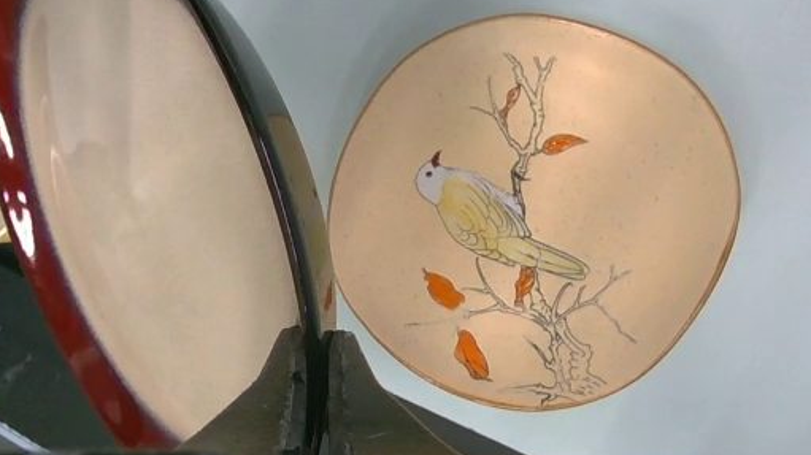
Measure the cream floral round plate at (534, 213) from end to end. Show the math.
True size ~ 20.2 cm
Endpoints: (443, 387), (618, 37)
Size in pixels = sqrt((618 - 443)**2 + (387 - 37)**2) = 391 px
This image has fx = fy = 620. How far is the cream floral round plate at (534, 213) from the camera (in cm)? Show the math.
Depth = focal length * true size / size in pixels = 620 * 20.2 / 391 = 32.0 cm
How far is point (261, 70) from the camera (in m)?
0.129
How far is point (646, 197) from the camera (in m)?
0.313
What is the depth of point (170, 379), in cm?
22.3
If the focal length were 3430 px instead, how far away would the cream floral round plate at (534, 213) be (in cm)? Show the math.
Depth = focal length * true size / size in pixels = 3430 * 20.2 / 391 = 177.2 cm
